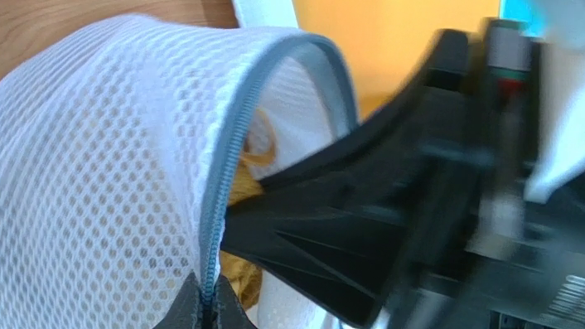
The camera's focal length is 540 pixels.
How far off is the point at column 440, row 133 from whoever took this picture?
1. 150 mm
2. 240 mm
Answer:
1.
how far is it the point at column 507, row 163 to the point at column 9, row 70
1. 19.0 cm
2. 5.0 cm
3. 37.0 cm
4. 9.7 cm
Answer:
1.
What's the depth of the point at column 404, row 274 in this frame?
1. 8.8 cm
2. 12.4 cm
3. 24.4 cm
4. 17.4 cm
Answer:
4.
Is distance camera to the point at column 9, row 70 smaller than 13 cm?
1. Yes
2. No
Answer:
2.
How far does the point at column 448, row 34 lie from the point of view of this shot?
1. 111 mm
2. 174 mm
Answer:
2.
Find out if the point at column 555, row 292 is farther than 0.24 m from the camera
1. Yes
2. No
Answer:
2.
